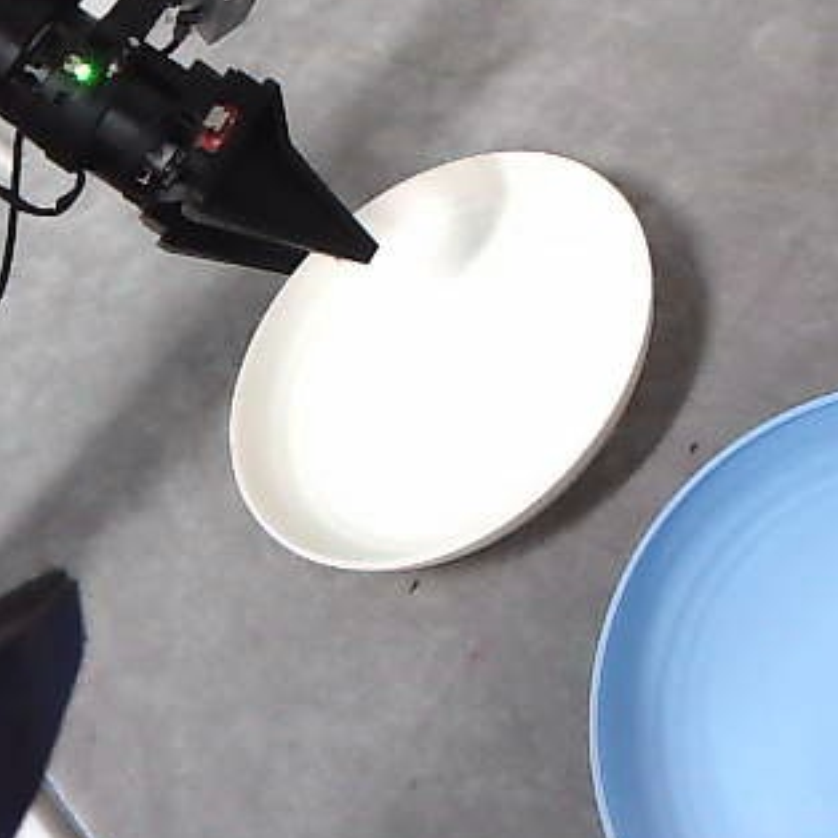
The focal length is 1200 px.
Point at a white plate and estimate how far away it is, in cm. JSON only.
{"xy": [428, 393], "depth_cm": 50.9}
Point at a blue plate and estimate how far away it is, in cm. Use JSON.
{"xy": [807, 801], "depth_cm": 35.1}
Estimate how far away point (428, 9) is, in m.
0.675
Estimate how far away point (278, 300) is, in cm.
55.9
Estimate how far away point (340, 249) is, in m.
0.495
